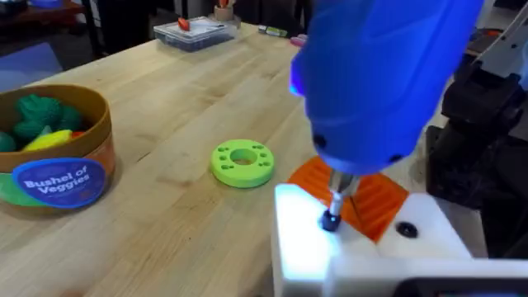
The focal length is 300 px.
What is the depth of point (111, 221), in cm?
33.2
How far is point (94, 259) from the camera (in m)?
0.294
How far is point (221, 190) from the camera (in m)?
0.388
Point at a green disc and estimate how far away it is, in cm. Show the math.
Pixel: (242, 164)
Opposite edges: (211, 163), (273, 163)
Size in pixels = 273 - 211 = 62 px
Physical size ≈ 8.4 cm
Distance from the camera = focal length × physical size / size in pixels = 300 × 8.4 / 62 = 40.6 cm
